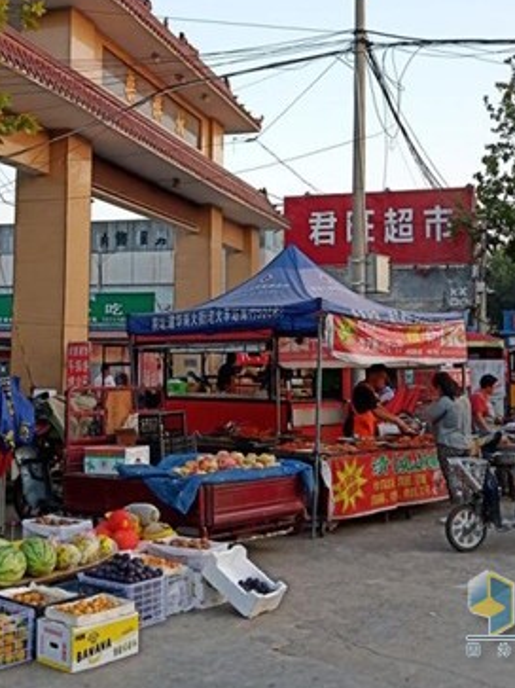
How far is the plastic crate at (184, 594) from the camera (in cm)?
619.9
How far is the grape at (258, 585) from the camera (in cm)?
626.8
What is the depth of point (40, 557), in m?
6.055
